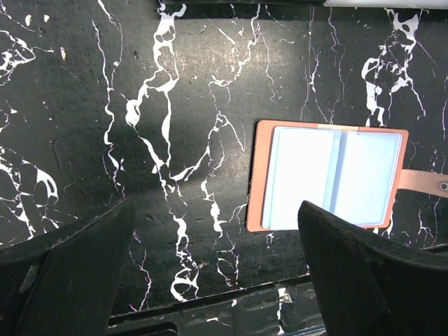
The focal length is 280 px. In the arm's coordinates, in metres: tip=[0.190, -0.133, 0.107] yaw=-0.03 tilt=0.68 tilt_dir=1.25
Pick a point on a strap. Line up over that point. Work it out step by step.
Strap: pixel (432, 183)
Spot straight below the gripper: (193, 168)
Offset right in the image ≈ 0.234 m
Offset up in the image ≈ -0.020 m
Image right, in the arm's axes = (cos(yaw), sin(yaw)) = (cos(-0.03), sin(-0.03)) = (1.000, -0.030)
Image up, in the arm's axes = (-sin(yaw), cos(yaw)) = (0.030, 1.000)
Move = offset right × image right + offset up × image up = 0.234 × (1.000, -0.030) + (-0.020) × (0.030, 1.000) = (0.233, -0.027) m
Goal = tip + move = (0.190, -0.133) + (0.233, -0.027) = (0.423, -0.160) m
Length of the move = √(0.233² + (-0.027)²) = 0.235 m
Lined up already (within 0.02 m)? 0.235 ≥ 0.02, so no
